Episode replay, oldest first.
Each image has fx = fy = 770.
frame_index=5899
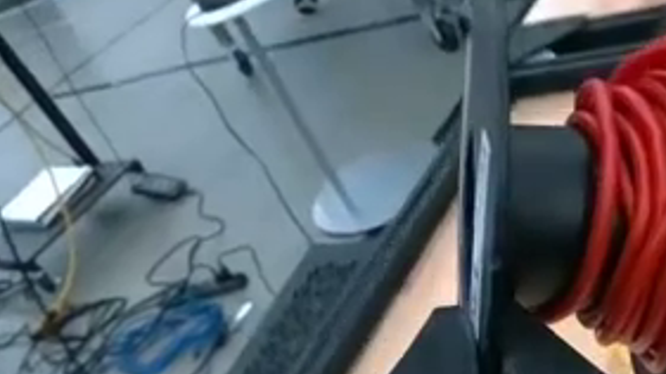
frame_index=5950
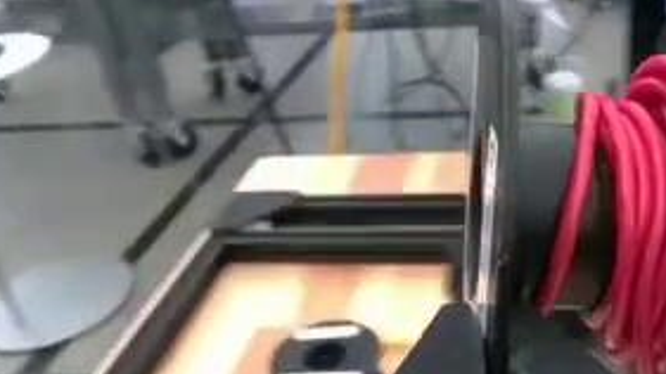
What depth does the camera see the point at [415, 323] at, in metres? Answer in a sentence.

The camera is separated from the point at [415, 323] by 0.52 m.

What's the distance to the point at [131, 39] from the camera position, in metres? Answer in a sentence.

The z-distance from the camera to the point at [131, 39] is 2.51 m.

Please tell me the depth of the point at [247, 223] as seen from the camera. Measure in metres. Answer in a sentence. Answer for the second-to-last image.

Along the camera's viewing axis, the point at [247, 223] is 2.28 m out.

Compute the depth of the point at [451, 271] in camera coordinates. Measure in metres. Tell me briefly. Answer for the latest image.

The point at [451, 271] is at a depth of 0.55 m.

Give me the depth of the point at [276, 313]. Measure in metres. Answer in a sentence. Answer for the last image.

Measured from the camera, the point at [276, 313] is 0.56 m away.

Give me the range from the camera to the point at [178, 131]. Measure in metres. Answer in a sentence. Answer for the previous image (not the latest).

The image puts the point at [178, 131] at a depth of 3.22 m.

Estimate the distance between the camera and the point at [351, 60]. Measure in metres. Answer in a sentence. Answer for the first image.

By my estimate, the point at [351, 60] is 2.99 m from the camera.

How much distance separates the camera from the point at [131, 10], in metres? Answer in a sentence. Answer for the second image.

Looking through the camera, the point at [131, 10] is about 2.48 m away.

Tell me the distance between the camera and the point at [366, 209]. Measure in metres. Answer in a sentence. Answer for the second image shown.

The point at [366, 209] appears at a camera distance of 0.63 m.

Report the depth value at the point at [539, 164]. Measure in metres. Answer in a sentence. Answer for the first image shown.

From where the picture was taken, the point at [539, 164] is about 0.11 m away.

